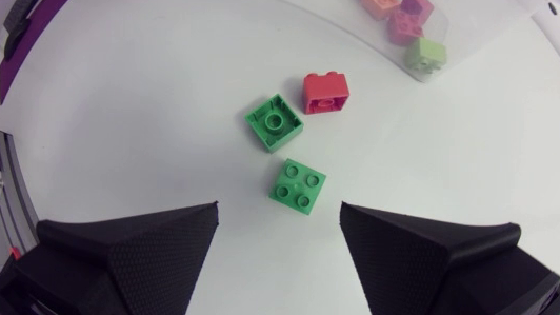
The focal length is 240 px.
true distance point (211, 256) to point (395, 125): 193 mm
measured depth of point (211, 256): 180 mm
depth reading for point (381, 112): 196 mm
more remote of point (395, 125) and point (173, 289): point (395, 125)
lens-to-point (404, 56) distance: 186 mm
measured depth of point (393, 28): 165 mm
